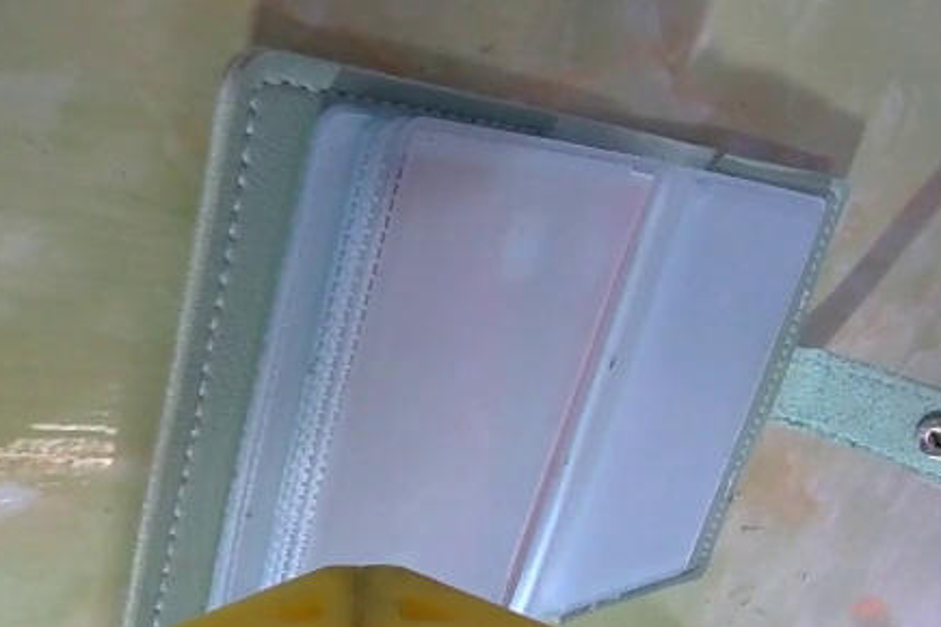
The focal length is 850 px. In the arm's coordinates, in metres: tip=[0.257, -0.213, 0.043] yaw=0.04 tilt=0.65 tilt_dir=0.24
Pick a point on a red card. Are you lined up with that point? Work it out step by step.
Red card: at (492, 357)
Spot straight below the gripper: (256, 459)
Error right in the image ≈ 0.040 m
Error up in the image ≈ 0.004 m
Image right, in the arm's axes = (cos(yaw), sin(yaw)) = (cos(0.04), sin(0.04)) = (0.999, 0.040)
Image up, in the arm's axes = (-sin(yaw), cos(yaw)) = (-0.040, 0.999)
Move = error right × image right + error up × image up = 0.040 × (0.999, 0.040) + 0.004 × (-0.040, 0.999) = (0.040, 0.006) m
Target = tip + move = (0.257, -0.213) + (0.040, 0.006) = (0.297, -0.207) m
Length of the move = √(0.040² + 0.006²) = 0.040 m
Lined up (within 0.02 m)? 0.040 ≥ 0.02, so no
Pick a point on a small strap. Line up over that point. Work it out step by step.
Small strap: at (892, 418)
Spot straight below the gripper: (256, 459)
Error right in the image ≈ 0.163 m
Error up in the image ≈ -0.042 m, ignoring height (the point only appears above the landing spot because of the viewpoint)
Image right, in the arm's axes = (cos(yaw), sin(yaw)) = (cos(0.04), sin(0.04)) = (0.999, 0.040)
Image up, in the arm's axes = (-sin(yaw), cos(yaw)) = (-0.040, 0.999)
Move = error right × image right + error up × image up = 0.163 × (0.999, 0.040) + (-0.042) × (-0.040, 0.999) = (0.165, -0.035) m
Target = tip + move = (0.257, -0.213) + (0.165, -0.035) = (0.422, -0.248) m
Length of the move = √(0.165² + (-0.035)²) = 0.169 m
Lined up to begin with (within 0.02 m)? 0.169 ≥ 0.02, so no
